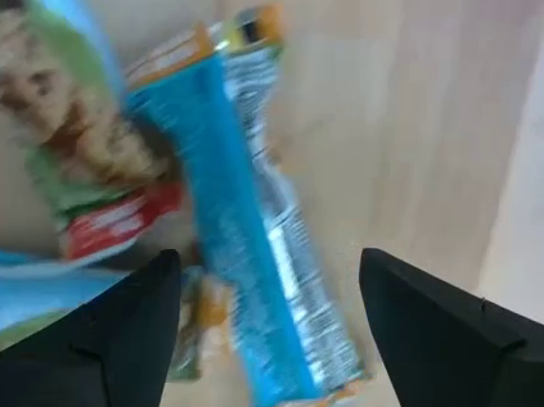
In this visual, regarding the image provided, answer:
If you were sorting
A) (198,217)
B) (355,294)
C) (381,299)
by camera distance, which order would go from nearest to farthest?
(381,299)
(198,217)
(355,294)

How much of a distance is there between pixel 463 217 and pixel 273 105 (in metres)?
0.072

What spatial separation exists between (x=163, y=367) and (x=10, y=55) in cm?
8.0

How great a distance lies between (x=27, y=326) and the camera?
10.5cm

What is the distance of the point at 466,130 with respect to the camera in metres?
0.130

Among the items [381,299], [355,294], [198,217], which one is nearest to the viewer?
[381,299]

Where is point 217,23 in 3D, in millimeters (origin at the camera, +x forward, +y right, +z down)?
(109, -14, -48)

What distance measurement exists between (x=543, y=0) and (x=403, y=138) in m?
0.053

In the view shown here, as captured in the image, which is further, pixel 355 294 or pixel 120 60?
pixel 355 294

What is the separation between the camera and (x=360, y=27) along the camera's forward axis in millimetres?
116

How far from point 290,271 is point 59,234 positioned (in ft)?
0.214

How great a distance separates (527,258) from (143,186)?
5.05 inches

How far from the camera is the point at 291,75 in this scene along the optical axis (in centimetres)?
11.7

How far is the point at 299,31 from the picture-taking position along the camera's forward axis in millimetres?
114

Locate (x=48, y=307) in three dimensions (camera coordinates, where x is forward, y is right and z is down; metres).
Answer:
(0.106, -0.059, 0.027)

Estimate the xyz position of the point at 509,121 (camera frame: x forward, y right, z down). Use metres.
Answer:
(0.131, 0.072, -0.025)

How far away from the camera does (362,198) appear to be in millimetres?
132

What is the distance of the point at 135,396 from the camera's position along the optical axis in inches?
2.82

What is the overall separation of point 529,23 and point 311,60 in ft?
0.208

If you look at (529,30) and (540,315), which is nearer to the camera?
(529,30)

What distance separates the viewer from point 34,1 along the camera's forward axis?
91mm

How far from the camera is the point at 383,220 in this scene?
135 mm

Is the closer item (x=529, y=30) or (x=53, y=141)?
(x=53, y=141)
